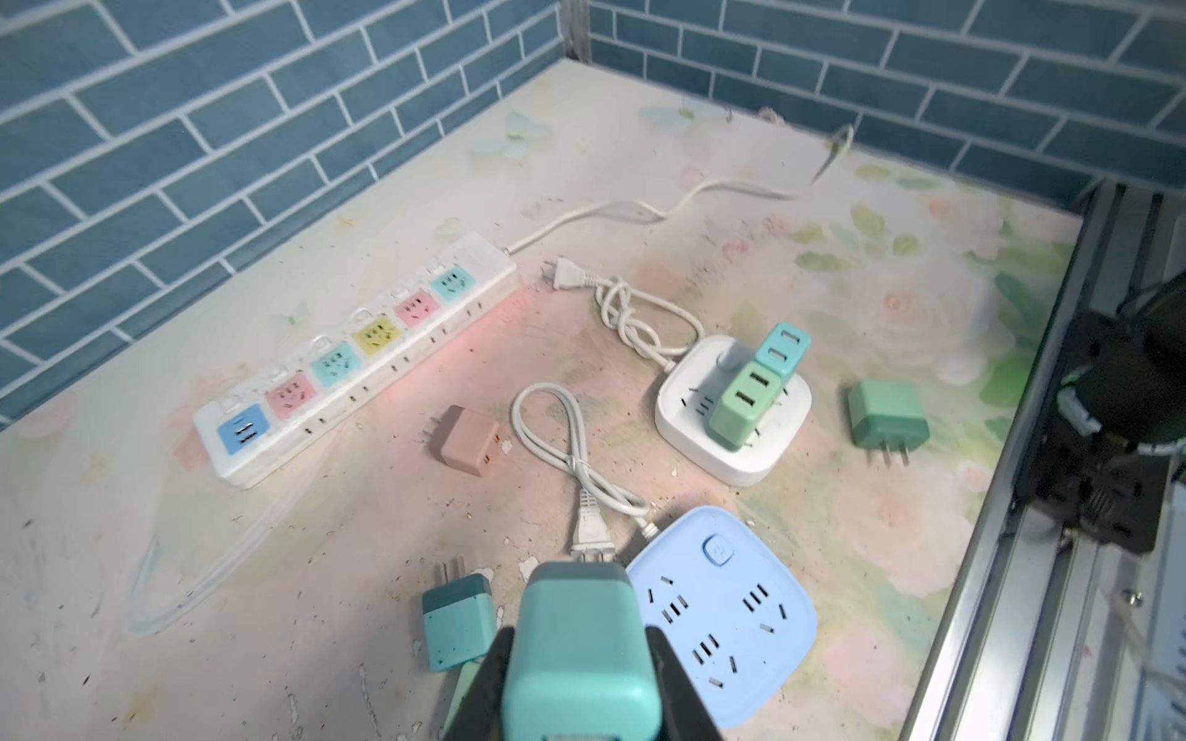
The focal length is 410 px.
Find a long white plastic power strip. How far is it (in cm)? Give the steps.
Location: (269, 418)
Endpoints: (338, 326), (381, 392)
Size in pixels = sqrt((381 - 338)**2 + (392 - 326)**2) = 79 px
Actual size ~ 6.9 cm
Distance from the camera = focal length * actual size / size in pixels = 410 * 6.9 / 79 = 35.8 cm
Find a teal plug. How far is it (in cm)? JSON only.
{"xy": [582, 685], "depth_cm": 6.4}
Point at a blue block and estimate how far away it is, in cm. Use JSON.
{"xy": [109, 240], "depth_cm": 40.1}
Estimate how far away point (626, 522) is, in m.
0.31
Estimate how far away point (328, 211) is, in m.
0.54
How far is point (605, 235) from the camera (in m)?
0.46
